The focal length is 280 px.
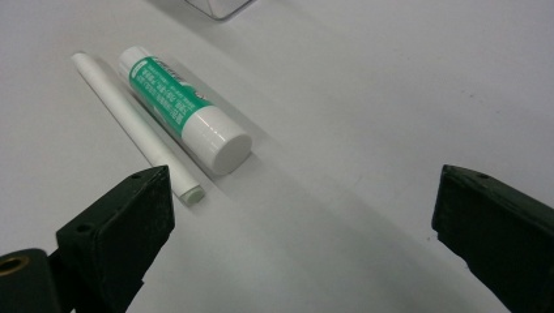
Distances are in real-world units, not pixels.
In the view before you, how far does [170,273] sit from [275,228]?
0.052 m

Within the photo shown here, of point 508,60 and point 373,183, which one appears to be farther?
point 508,60

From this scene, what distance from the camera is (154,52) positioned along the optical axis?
0.199m

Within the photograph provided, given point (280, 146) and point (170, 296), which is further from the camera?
point (280, 146)

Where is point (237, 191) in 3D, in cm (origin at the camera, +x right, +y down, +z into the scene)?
(-2.0, 1.7, 14.5)

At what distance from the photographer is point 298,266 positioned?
12.6 centimetres

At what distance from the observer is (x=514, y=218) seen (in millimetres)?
62

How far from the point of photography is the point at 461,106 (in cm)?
15.5

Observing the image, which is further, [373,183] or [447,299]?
[373,183]

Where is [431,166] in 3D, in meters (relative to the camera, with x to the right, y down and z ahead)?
(0.078, 0.005, 0.141)

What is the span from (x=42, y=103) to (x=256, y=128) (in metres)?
0.149

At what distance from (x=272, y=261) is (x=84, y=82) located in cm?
17.5

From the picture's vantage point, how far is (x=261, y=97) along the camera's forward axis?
0.171 m

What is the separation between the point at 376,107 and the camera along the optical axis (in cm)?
16.0

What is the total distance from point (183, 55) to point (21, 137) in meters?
0.113

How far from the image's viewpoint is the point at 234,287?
12.5 cm

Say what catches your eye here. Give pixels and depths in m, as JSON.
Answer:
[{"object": "glue stick", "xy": [184, 108], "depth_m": 0.142}]

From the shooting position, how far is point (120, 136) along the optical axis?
16.9cm
